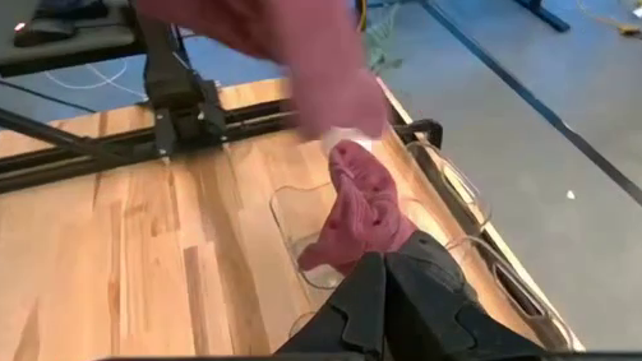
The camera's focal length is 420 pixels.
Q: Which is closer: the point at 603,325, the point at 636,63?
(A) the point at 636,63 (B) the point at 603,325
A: (B)
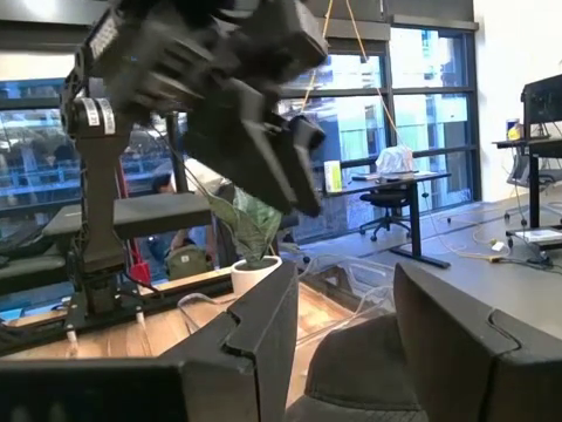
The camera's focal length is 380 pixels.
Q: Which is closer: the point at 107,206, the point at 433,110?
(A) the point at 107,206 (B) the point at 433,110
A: (A)
